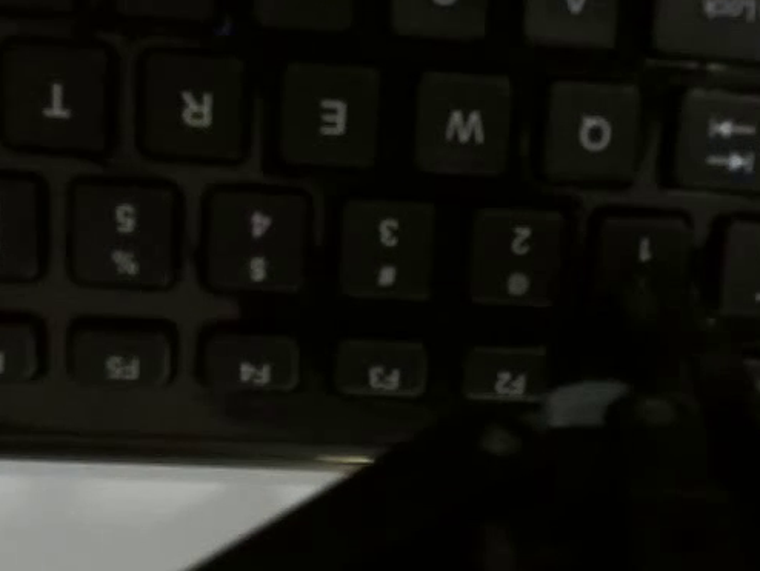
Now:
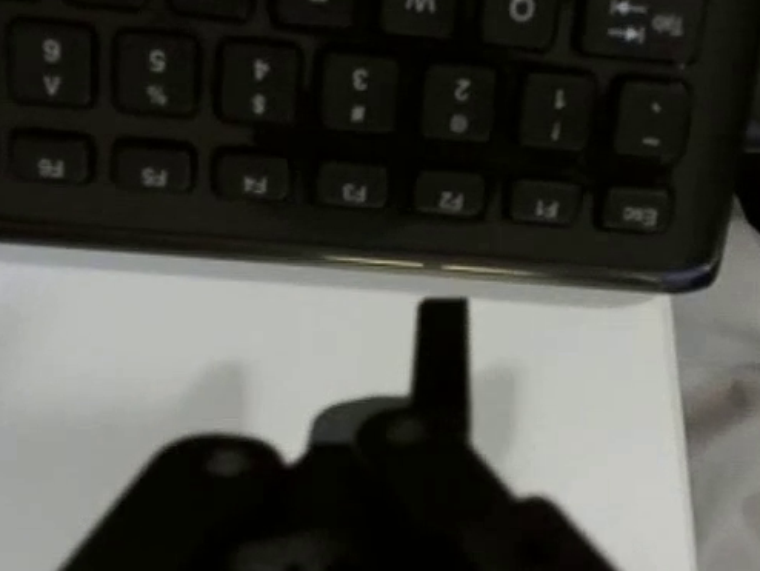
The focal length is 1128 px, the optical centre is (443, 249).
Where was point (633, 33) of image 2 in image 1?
[738, 160]
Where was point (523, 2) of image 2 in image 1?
[597, 126]
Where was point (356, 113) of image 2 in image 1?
[384, 275]
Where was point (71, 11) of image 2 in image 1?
[12, 159]
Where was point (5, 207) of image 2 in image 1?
out of view
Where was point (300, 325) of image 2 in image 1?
hidden
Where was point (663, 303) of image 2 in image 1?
out of view
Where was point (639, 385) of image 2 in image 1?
out of view
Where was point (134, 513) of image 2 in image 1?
on the gripper
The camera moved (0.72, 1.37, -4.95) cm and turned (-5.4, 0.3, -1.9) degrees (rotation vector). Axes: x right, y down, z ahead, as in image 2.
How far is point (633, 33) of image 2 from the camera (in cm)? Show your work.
In image 1: (738, 160)
Lens distortion: small
With the camera's turn undone = (738, 160) rotated by (5.4, -0.3, 1.9) degrees = (740, 62)
Shift in x = 740 − 633 = 107 px
Pixels from centre = 740 − 443 = 297 px
Depth = (focal length × move right − pixels from centre × move ahead) / shift = (1128 × 0.72 − 297 × (-4.95)) / 107 = (812.16 − (-1470.15)) / 107 = 2282.31 / 107 = 21.3 cm
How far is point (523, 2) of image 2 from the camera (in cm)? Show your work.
In image 1: (597, 126)
Lens distortion: small
With the camera's turn undone = (597, 126) rotated by (5.4, -0.3, 1.9) degrees = (599, 22)
Shift in x = 599 − 523 = 76 px
Pixels from centre = 599 − 443 = 156 px
Depth = (focal length × move right − pixels from centre × move ahead) / shift = (1128 × 0.72 − 156 × (-4.95)) / 76 = (812.16 − (-772.2)) / 76 = 1584.36 / 76 = 20.8 cm
